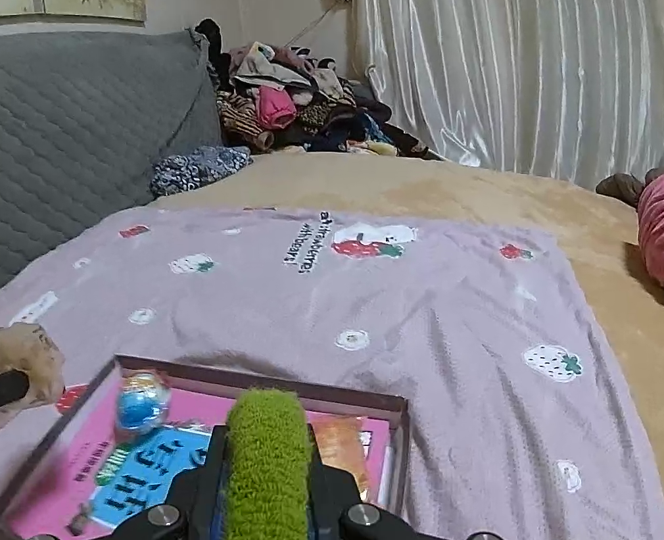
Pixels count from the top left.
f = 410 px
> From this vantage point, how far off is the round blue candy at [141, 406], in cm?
~30.2 centimeters.
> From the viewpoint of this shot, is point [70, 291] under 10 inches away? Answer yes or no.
No.
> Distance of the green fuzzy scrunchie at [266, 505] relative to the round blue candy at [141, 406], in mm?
~283 millimeters.
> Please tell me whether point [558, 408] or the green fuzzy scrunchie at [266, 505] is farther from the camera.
Point [558, 408].
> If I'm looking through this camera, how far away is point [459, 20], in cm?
~194.3 centimeters.
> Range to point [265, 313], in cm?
~48.5 centimeters.
